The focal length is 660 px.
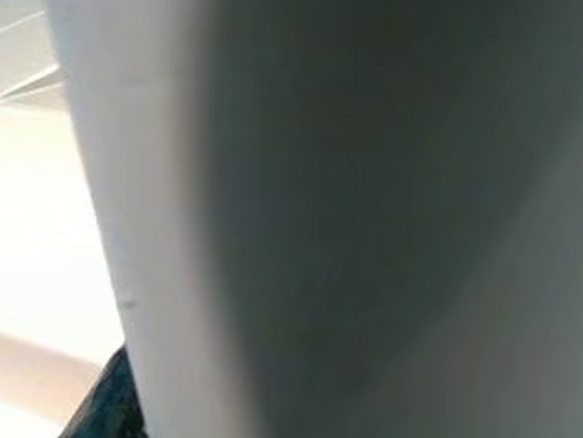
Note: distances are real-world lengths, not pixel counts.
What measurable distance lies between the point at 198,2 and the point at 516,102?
26mm

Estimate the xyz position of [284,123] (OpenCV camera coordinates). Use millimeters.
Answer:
(-1, -7, 50)

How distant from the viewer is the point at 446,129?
5.1cm

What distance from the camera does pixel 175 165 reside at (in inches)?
2.14

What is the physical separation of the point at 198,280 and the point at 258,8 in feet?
0.08

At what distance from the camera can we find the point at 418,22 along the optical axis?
0.05 m

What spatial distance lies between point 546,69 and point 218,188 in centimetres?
2.8

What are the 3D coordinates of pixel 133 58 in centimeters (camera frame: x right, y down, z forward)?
(-1.3, -1.3, 5.3)

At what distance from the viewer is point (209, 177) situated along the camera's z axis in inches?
2.10

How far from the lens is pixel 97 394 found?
0.229 ft

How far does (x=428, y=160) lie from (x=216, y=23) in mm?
19

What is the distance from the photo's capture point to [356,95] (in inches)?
1.91

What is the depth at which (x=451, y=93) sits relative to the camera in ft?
0.16

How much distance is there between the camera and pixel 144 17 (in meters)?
0.05

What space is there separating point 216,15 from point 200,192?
0.01 m

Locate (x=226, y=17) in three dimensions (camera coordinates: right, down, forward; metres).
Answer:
(-0.005, -0.015, 0.048)

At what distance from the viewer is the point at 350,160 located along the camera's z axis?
5.0cm
